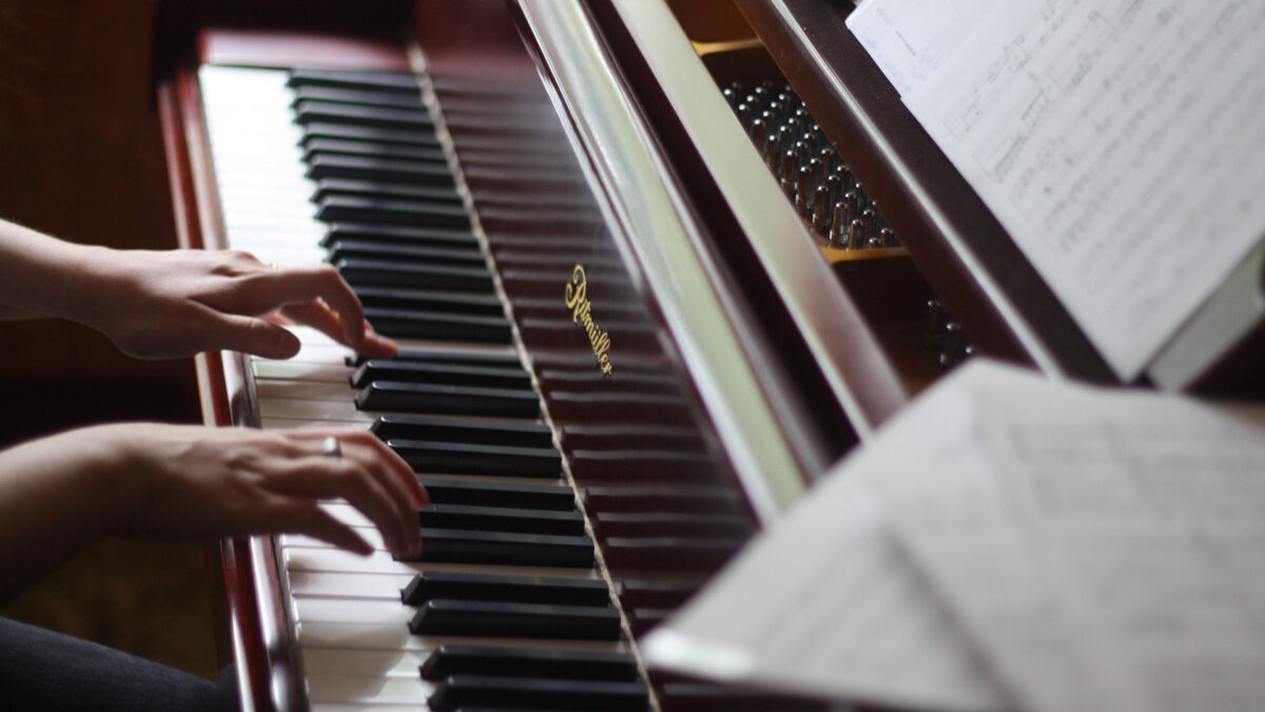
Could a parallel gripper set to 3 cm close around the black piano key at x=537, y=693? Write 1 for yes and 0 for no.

1

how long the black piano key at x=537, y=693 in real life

Best guess, 90 mm.

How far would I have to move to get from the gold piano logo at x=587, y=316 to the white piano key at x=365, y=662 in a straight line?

Looks like 202 mm.

